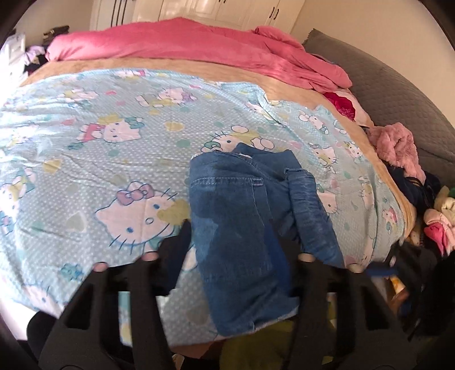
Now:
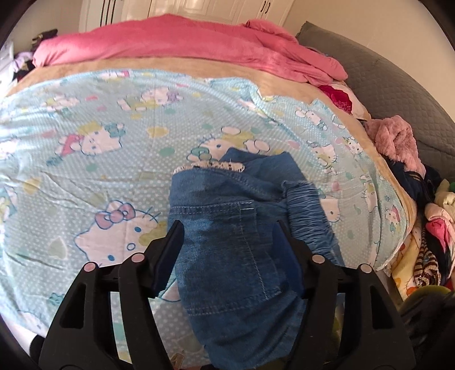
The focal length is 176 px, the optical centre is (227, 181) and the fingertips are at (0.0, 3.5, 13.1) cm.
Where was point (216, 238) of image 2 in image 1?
[232, 211]
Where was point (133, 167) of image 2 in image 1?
[153, 154]
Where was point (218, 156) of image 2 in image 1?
[228, 150]
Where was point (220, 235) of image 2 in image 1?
[235, 208]
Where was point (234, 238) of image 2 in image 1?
[247, 211]
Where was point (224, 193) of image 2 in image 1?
[239, 170]
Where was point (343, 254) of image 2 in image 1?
[340, 243]
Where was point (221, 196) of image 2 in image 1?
[236, 172]
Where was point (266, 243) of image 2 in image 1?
[274, 218]
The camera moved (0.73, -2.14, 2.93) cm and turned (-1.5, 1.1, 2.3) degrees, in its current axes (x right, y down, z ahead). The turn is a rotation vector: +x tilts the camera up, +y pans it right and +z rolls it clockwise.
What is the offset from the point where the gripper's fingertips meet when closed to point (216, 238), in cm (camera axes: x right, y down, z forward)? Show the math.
Match in image 1: (232, 211)
Lens distortion: small
With the camera's turn undone = (232, 211) rotated by (1.5, -1.1, -2.3) degrees = (230, 206)
Disparity in y = 206 - 238 = -32 px
Pixels from centre = 206 - 181 = 25 px
Depth = (focal length · move down - pixels from centre · move ahead) / disparity = (176 · (-2.14) - 25 · 2.93) / (-32) = (-376.64 - 73.25) / (-32) = -449.89 / (-32) = 14.1 cm
Right of the camera ≈ -0.9 cm
Down from the camera ≈ 4.8 cm
From the fingertips = (right, down, depth) - fingertips = (-0.9, 4.8, 14.1) - (0.0, 3.5, 13.1) = (-0.9, 1.3, 1.0) cm
Between the fingers? maybe
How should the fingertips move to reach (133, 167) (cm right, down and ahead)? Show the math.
Match in image 1: (153, 154)
Lens distortion: too large to triangulate
Depth by eye ≈ 19.8 cm
Right of the camera ≈ -11.8 cm
Down from the camera ≈ -1.8 cm
From the fingertips = (right, down, depth) - fingertips = (-11.8, -1.8, 19.8) - (0.0, 3.5, 13.1) = (-11.8, -5.3, 6.7) cm
Between the fingers? no
